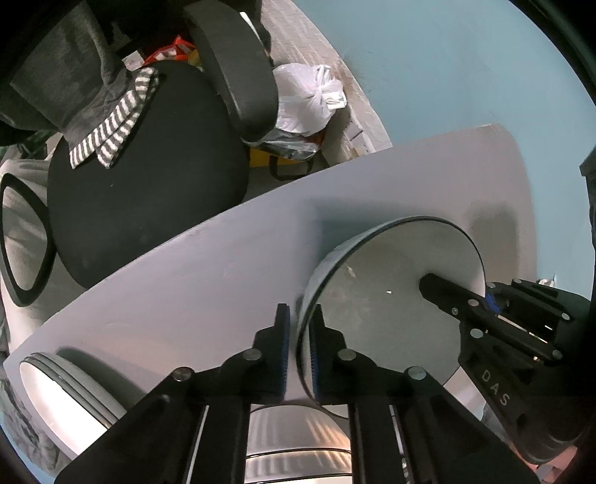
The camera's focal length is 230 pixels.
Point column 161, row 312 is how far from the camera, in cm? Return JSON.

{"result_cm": 13.0}

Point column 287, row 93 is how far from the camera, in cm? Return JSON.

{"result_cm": 42.3}

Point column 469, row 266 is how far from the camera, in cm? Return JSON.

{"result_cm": 10.4}

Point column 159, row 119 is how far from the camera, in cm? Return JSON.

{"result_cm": 29.2}

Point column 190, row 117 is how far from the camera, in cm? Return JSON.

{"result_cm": 30.1}

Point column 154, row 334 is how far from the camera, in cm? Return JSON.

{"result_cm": 13.0}

